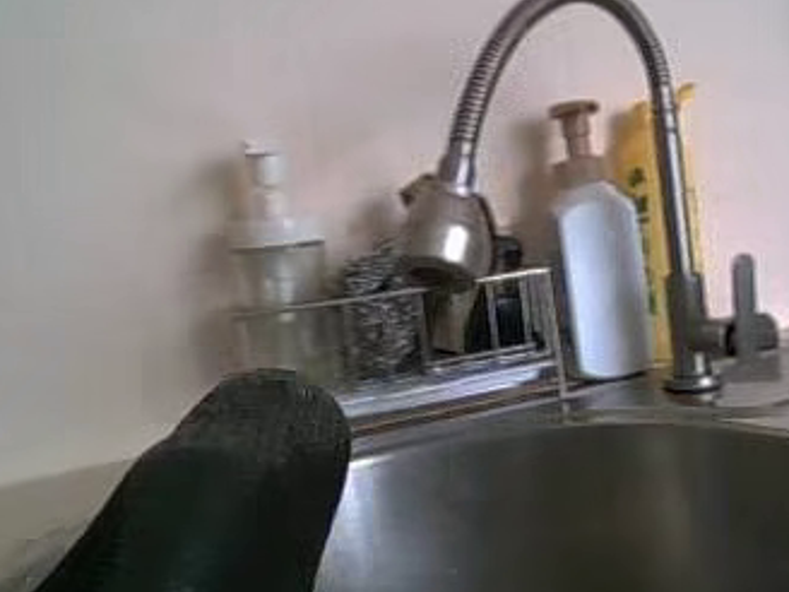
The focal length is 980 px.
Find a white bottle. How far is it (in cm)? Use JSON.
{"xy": [600, 253], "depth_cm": 64.7}
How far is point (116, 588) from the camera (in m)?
0.064
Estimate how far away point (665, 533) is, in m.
0.560
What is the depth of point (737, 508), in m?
0.530
